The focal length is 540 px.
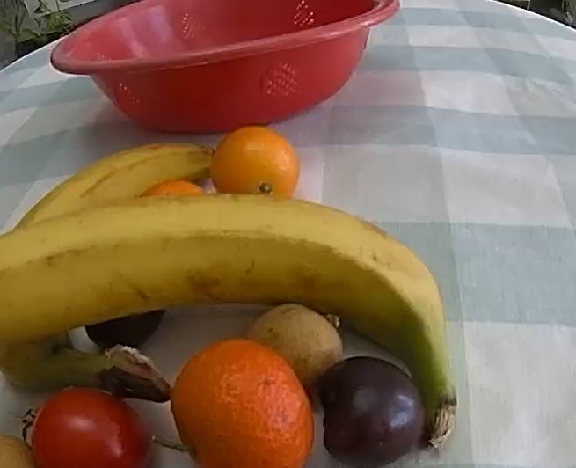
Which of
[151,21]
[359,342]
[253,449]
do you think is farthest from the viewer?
[151,21]

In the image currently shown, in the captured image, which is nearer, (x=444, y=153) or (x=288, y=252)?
(x=288, y=252)

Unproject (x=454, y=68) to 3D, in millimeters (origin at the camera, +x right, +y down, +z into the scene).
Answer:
(109, -115, 337)

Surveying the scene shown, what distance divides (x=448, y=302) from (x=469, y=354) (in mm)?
24

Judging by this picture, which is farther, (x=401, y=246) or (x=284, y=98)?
(x=284, y=98)

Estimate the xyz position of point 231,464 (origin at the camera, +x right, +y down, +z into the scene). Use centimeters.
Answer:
(-1.3, 5.3, 11.6)

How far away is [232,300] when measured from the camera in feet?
0.518

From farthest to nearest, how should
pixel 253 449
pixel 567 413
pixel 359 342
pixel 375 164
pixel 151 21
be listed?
pixel 151 21 → pixel 375 164 → pixel 359 342 → pixel 567 413 → pixel 253 449

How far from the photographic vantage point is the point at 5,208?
0.269m

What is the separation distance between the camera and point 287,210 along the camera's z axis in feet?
0.525

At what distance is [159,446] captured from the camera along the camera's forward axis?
14.6 centimetres

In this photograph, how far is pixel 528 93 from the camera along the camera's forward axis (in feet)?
1.005

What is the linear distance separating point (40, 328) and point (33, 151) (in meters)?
0.220

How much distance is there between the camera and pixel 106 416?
129 mm

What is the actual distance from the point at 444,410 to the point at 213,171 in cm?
13.3

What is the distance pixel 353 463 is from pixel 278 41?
17.0cm

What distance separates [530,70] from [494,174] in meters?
0.151

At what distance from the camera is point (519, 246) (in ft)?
0.650

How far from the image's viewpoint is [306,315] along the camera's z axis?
153 millimetres

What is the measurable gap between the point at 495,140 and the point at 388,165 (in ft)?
0.209

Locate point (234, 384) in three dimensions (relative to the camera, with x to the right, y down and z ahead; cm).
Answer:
(-1.2, 3.5, 12.1)

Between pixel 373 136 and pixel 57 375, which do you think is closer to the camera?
pixel 57 375

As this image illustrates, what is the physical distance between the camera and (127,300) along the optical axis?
143 mm
